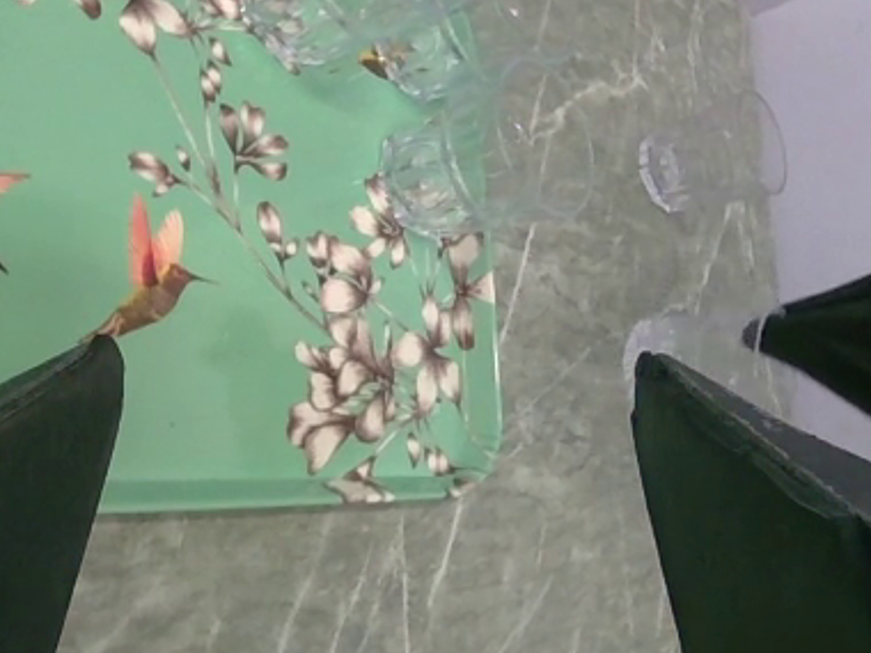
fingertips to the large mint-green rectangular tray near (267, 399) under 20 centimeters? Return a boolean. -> false
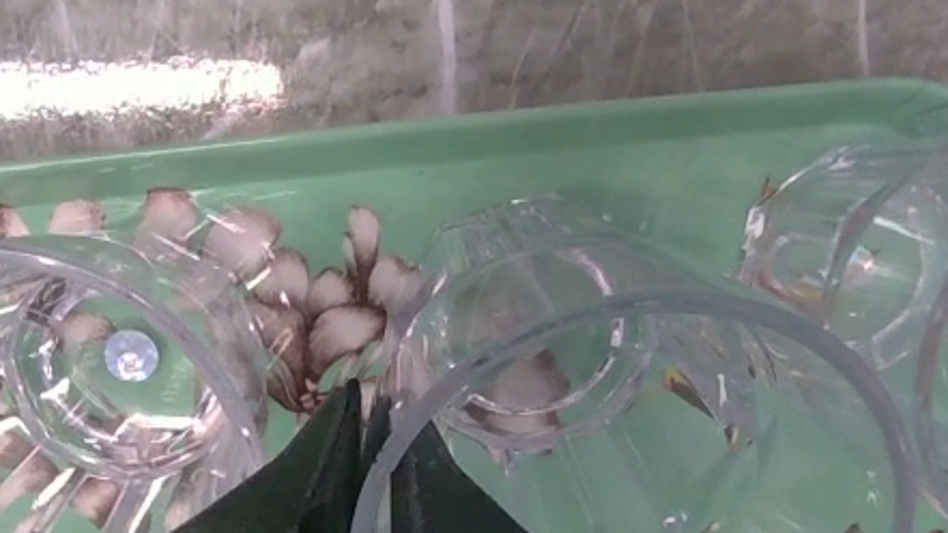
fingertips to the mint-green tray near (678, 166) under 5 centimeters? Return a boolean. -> false
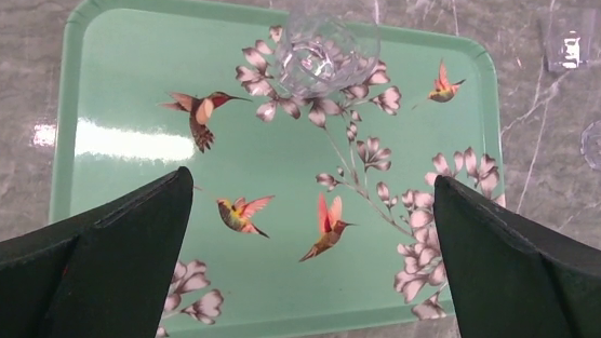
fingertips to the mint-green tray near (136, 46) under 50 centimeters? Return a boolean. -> true
